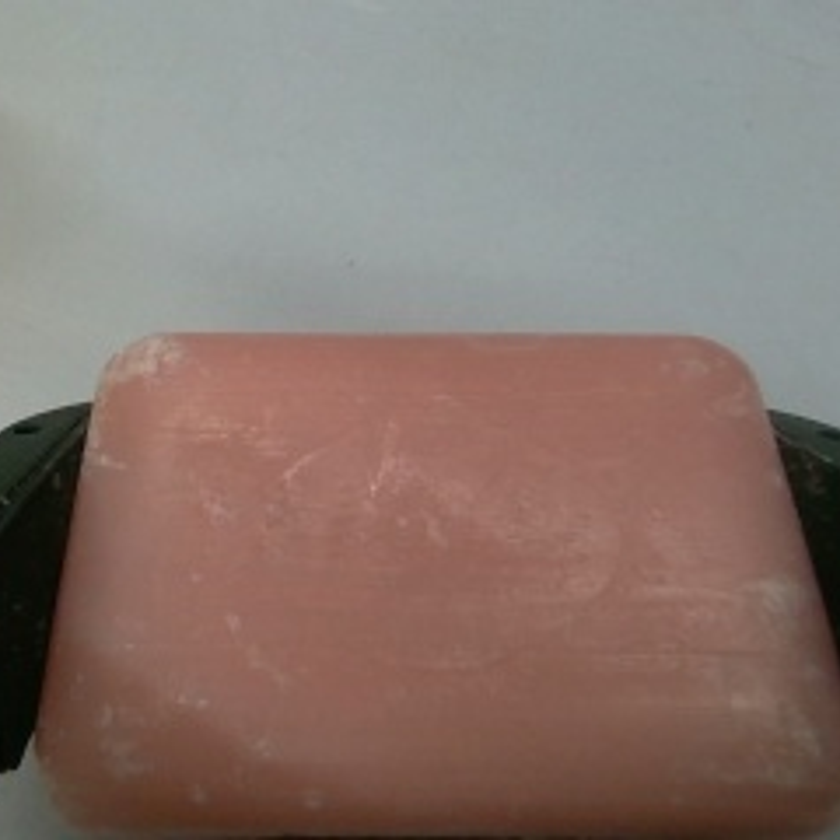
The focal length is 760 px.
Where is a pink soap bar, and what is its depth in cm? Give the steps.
Position in the image: (439, 617)
Endpoints: (64, 586), (813, 586)
Apparent span = 813 - 64 = 749 px
Actual span ≈ 7.3 cm
Depth = focal length × actual span / apparent span = 760 × 7.3 / 749 = 7.4 cm
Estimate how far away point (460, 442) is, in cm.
7.9
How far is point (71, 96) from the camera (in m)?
0.148
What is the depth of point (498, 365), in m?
0.083
